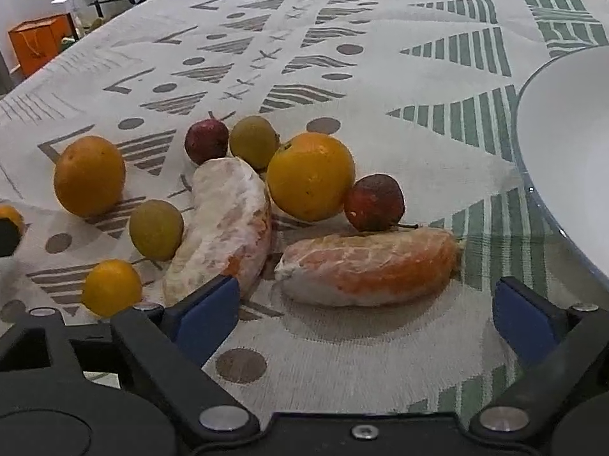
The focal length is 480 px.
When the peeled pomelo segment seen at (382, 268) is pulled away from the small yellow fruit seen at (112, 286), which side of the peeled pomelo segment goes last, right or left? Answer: Left.
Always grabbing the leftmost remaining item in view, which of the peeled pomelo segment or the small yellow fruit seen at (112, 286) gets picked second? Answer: The peeled pomelo segment.
